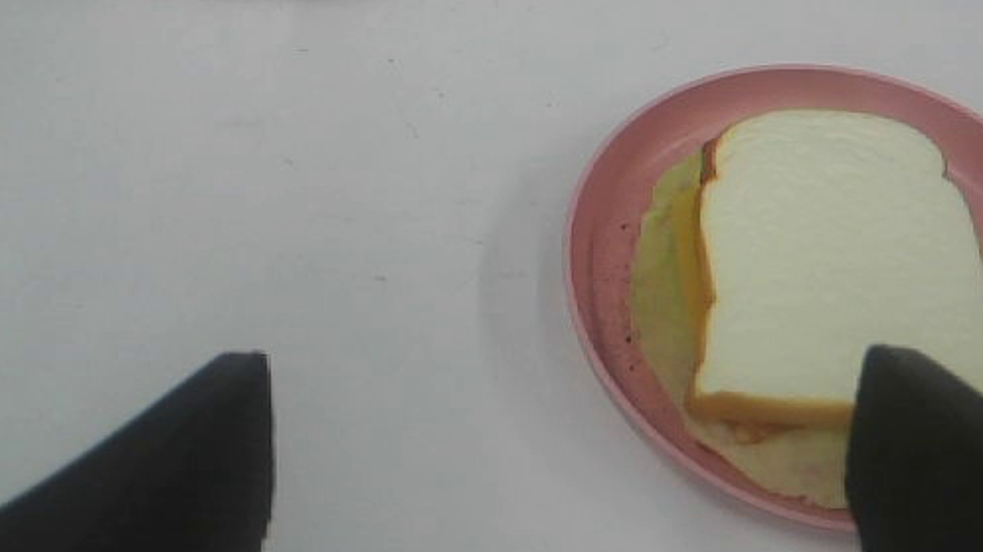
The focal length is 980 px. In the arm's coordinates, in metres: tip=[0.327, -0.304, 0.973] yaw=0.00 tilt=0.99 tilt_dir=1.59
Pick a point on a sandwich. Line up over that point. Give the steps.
Sandwich: at (829, 283)
Spot straight below the gripper: below the image
Error right in the image: about 0.096 m
Error up in the image: about 0.125 m
Image right, in the arm's axes = (cos(yaw), sin(yaw)) = (cos(0.00), sin(0.00)) = (1.000, 0.000)
Image up, in the arm's axes = (-sin(yaw), cos(yaw)) = (0.000, 1.000)
Move = error right * image right + error up * image up = 0.096 * (1.000, 0.000) + 0.125 * (0.000, 1.000) = (0.096, 0.125) m
New position = tip + move = (0.327, -0.304) + (0.096, 0.125) = (0.423, -0.179) m
Length of the move = sqrt(0.096^2 + 0.125^2) = 0.158 m
Lined up to begin with (within 0.02 m)? 0.158 >= 0.02, so no
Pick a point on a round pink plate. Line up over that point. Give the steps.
Round pink plate: at (612, 224)
Spot straight below the gripper: below the image
Error right in the image: about 0.023 m
Error up in the image: about 0.180 m
Image right, in the arm's axes = (cos(yaw), sin(yaw)) = (cos(0.00), sin(0.00)) = (1.000, 0.000)
Image up, in the arm's axes = (-sin(yaw), cos(yaw)) = (0.000, 1.000)
Move = error right * image right + error up * image up = 0.023 * (1.000, 0.000) + 0.180 * (0.000, 1.000) = (0.023, 0.180) m
New position = tip + move = (0.327, -0.304) + (0.023, 0.180) = (0.350, -0.124) m
Length of the move = sqrt(0.023^2 + 0.180^2) = 0.181 m
Lined up to begin with (within 0.02 m)? 0.181 >= 0.02, so no
